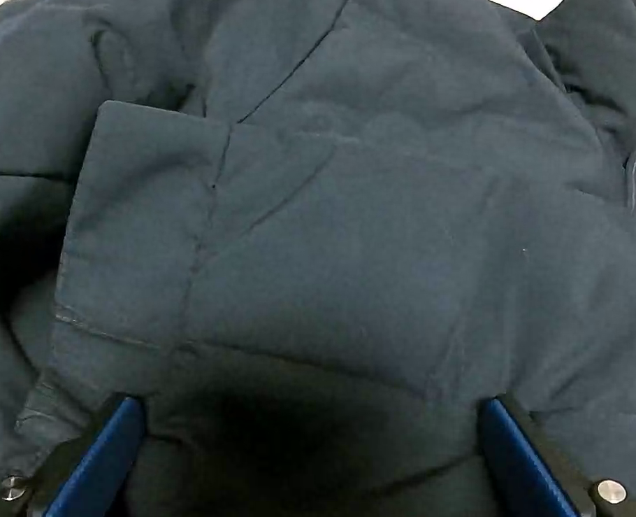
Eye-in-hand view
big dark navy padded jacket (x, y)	<375, 199>
